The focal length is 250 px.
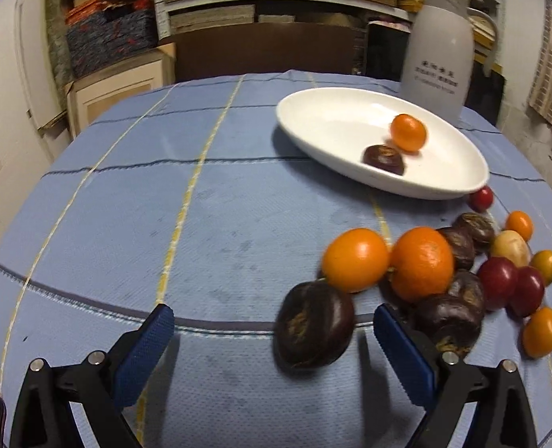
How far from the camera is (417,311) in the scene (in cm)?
10.2

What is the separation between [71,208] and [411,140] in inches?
14.82

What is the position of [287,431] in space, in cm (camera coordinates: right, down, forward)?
(0.6, 10.0, 8.7)

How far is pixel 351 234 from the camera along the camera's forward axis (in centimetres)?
13.2

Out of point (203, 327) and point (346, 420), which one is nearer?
point (346, 420)

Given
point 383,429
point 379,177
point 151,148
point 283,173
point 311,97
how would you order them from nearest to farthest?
point 383,429
point 379,177
point 283,173
point 151,148
point 311,97

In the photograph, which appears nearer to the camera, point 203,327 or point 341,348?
point 341,348

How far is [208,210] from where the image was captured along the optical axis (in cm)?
19.1

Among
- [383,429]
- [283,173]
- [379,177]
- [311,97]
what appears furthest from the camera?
[311,97]

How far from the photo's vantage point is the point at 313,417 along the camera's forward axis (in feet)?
0.301

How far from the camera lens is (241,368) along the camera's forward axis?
11.1 cm

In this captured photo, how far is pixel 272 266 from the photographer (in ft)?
0.508

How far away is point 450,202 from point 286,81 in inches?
16.34

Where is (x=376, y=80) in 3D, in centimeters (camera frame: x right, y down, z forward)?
(25.7, -37.5, 51.7)

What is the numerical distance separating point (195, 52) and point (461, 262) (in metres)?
1.202

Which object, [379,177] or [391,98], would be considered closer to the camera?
[379,177]

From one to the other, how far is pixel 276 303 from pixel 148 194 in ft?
0.519

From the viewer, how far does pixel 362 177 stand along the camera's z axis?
18.0 centimetres

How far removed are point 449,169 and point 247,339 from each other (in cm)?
28.0

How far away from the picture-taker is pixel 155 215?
189mm

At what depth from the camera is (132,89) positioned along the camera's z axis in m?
0.885

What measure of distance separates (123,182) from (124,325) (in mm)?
163

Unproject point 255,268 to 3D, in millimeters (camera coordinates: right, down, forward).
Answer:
(-13, 28, 154)
